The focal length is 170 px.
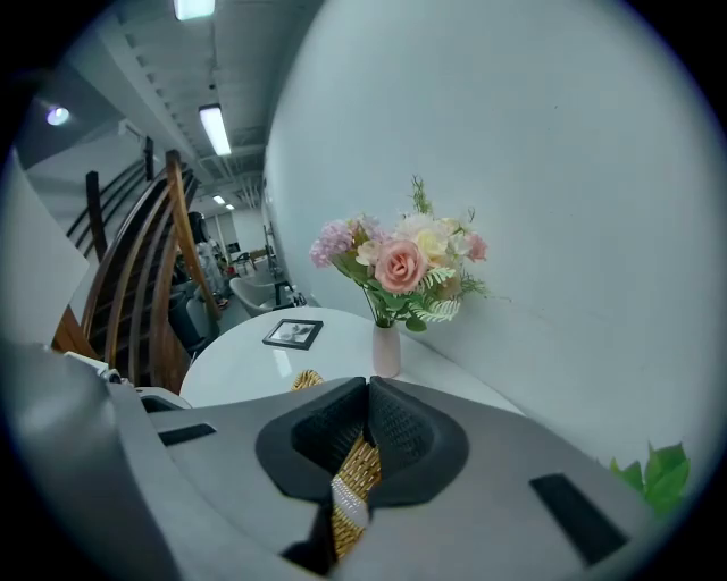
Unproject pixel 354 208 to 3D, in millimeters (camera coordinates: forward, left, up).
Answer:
(487, 35, 254)

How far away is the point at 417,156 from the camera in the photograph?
26.6 cm

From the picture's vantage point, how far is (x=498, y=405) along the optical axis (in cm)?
24.1

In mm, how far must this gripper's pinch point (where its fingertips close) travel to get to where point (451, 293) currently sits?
170

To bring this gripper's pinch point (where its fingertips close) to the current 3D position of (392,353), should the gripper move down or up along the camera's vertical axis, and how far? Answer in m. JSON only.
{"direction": "down", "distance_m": 0.064}

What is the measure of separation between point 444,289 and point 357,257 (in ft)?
0.39

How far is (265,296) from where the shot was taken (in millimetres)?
1237

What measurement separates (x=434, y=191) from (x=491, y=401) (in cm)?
40.5

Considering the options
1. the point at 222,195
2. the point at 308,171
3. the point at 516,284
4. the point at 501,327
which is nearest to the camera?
the point at 516,284

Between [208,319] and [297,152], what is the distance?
82.46 inches

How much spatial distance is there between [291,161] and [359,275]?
44.61 inches

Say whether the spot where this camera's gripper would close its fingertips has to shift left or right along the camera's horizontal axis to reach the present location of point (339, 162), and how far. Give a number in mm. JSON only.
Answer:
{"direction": "left", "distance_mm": 83}

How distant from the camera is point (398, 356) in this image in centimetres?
32.6

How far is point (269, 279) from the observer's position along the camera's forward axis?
11.922 ft

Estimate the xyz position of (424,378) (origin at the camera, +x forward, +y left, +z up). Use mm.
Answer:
(329, -120, -180)

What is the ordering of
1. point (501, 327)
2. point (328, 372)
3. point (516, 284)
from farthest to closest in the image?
point (328, 372), point (501, 327), point (516, 284)

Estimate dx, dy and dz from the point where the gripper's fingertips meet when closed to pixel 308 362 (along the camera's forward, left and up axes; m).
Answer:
(0.289, 0.137, -0.120)

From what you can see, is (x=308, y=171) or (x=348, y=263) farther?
(x=308, y=171)

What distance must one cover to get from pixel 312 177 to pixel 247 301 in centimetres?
78.6

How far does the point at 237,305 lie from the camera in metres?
2.52

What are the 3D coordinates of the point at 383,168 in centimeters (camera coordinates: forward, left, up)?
(34.4, -3.8, 28.5)

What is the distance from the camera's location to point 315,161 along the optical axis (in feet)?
2.01

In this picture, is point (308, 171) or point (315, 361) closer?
point (315, 361)

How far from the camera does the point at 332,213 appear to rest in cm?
62.3

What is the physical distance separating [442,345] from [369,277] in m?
0.27

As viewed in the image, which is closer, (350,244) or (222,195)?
(350,244)

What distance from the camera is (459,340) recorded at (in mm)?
327
